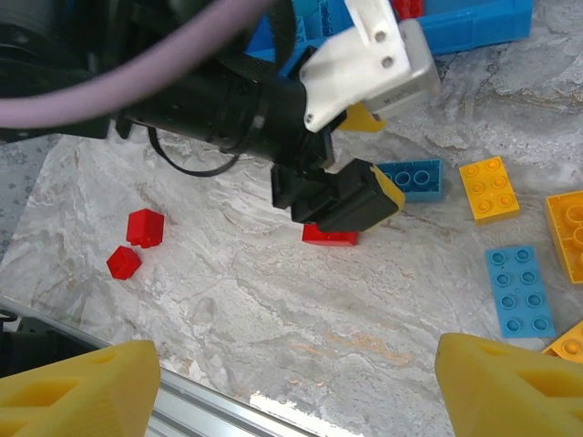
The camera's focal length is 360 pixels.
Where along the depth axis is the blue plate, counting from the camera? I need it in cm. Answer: around 24.9 cm
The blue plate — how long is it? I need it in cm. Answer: around 6.3 cm
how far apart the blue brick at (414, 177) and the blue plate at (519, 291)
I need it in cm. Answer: around 11.8 cm
